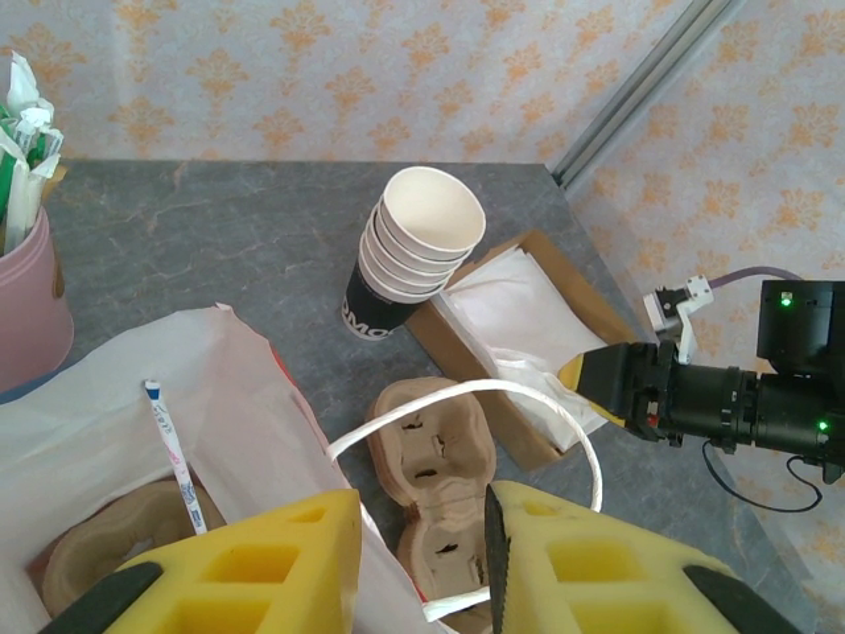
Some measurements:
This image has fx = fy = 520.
Q: How far must the fingertips go to be at the bag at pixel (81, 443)?
A: 7.3 inches.
Q: How far is the pink cup beyond where the jaws currently end, along the gripper axis?
A: 9.6 inches.
Q: sideways move needed to align with the pink cup?
A: Left: 10.5 inches.
